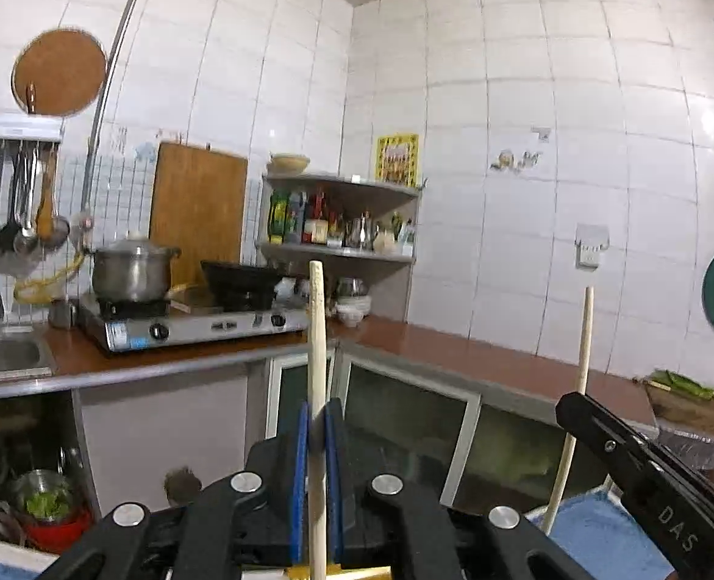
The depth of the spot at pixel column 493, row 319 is 156.3cm.
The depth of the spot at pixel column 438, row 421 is 111.9cm.
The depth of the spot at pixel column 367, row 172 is 195.2cm.
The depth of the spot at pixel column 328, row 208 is 172.0cm.
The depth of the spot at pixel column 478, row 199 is 159.9cm.
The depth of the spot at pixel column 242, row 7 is 137.9cm.
